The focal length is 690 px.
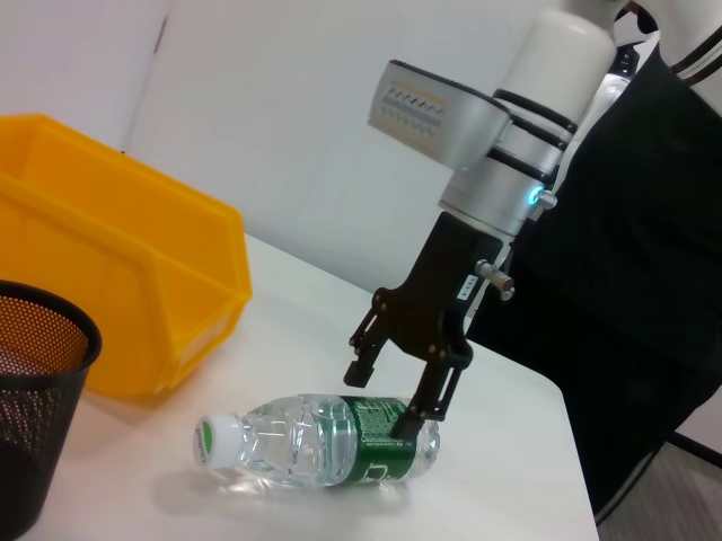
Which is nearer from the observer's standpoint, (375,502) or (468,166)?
(468,166)

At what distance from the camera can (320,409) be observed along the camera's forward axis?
0.450 metres

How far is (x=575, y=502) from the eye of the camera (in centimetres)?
59.2

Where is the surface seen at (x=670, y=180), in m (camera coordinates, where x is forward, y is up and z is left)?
(0.899, 0.120, -0.411)

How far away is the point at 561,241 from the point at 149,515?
764 mm

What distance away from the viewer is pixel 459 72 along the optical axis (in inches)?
31.39

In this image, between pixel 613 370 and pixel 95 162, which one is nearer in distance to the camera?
pixel 95 162

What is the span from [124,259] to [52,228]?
49 millimetres

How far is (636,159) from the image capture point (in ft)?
3.021

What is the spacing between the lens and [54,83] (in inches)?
24.93

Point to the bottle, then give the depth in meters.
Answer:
(304, 440), 0.436 meters

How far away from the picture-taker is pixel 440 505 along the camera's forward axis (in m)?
0.506

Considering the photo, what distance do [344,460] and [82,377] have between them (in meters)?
0.190

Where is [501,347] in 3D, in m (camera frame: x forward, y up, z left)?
(1.080, -0.117, -0.232)

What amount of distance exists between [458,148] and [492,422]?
37.8cm

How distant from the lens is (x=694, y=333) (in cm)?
94.3

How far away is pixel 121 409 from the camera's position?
45.5 centimetres

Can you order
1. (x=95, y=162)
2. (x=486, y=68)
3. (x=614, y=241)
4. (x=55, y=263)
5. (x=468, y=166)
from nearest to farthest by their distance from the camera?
(x=468, y=166) < (x=55, y=263) < (x=95, y=162) < (x=486, y=68) < (x=614, y=241)
